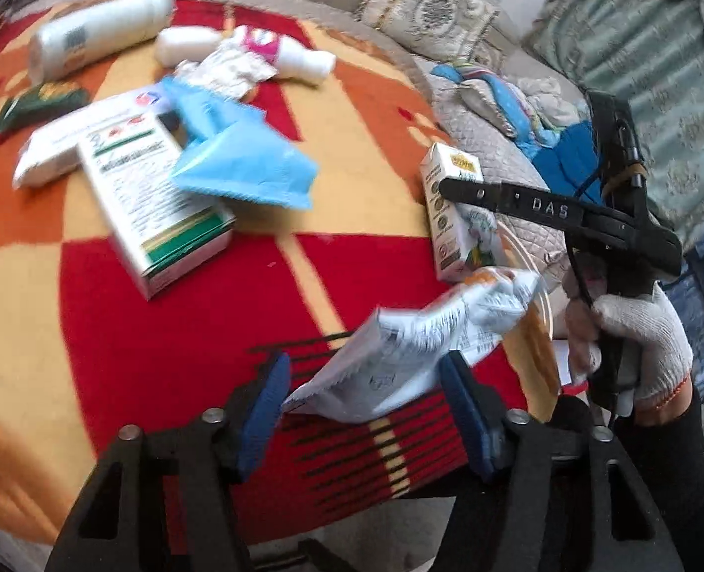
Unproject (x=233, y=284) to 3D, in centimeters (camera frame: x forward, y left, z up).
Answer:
(14.9, 6.1, 0.1)

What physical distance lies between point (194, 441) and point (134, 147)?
0.490ft

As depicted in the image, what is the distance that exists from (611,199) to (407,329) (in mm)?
149

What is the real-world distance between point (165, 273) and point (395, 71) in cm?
52.9

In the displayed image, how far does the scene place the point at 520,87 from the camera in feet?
3.661

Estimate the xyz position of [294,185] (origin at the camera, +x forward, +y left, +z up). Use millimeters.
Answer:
(148, 30, 51)

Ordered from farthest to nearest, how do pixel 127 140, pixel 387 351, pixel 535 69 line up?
1. pixel 535 69
2. pixel 127 140
3. pixel 387 351

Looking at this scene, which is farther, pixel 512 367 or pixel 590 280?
pixel 512 367

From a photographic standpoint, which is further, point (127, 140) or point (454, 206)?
point (454, 206)

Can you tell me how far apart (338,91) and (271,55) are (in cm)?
10.5

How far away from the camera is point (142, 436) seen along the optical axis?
0.212ft

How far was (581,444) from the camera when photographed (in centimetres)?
6.0

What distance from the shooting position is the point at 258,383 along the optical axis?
91 mm

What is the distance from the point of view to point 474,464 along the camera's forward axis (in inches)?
2.68

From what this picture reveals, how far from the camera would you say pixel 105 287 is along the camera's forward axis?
113mm

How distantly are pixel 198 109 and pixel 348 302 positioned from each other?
0.477 ft

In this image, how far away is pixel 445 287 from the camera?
22.7 cm

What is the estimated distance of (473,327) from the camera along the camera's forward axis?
11.9 cm

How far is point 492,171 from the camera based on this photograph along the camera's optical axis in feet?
2.971

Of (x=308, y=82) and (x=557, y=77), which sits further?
(x=557, y=77)

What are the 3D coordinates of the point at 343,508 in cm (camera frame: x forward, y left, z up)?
(11.9, 0.5, -10.7)

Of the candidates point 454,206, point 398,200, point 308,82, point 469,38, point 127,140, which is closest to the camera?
point 127,140

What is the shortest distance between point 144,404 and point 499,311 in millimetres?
158
